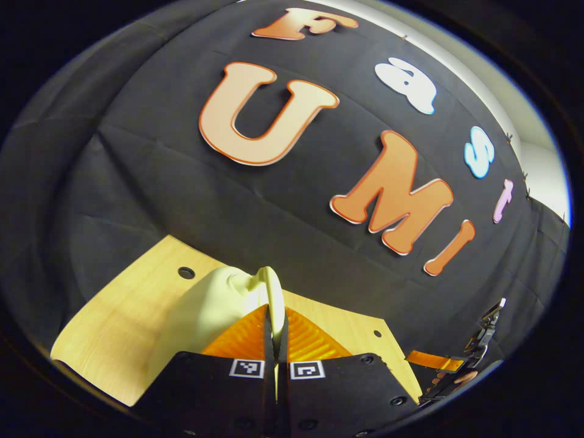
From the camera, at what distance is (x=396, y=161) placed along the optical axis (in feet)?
1.572

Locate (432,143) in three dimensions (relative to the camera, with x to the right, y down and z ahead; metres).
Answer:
(0.419, -0.253, 0.422)

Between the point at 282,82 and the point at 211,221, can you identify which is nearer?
the point at 282,82

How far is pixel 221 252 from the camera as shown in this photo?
653 mm

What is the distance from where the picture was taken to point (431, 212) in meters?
0.552

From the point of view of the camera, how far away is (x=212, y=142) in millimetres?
464

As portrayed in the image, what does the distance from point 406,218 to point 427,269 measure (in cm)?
26.6

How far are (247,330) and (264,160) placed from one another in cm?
46.9

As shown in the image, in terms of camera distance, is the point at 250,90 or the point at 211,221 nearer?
the point at 250,90

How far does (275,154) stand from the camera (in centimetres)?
48.1

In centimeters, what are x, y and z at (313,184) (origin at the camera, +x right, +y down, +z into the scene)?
(6.1, -10.8, 52.9)

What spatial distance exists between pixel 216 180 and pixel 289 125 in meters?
0.271

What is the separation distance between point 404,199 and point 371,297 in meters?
0.473

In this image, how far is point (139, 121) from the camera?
1.296 feet

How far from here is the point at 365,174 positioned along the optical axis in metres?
0.508

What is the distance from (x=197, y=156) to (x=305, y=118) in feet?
1.052

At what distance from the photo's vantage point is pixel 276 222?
586 millimetres

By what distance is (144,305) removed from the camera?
1.100 ft

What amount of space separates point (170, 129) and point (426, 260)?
1.000 metres

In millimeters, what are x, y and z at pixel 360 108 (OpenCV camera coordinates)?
(186, -329, 414)
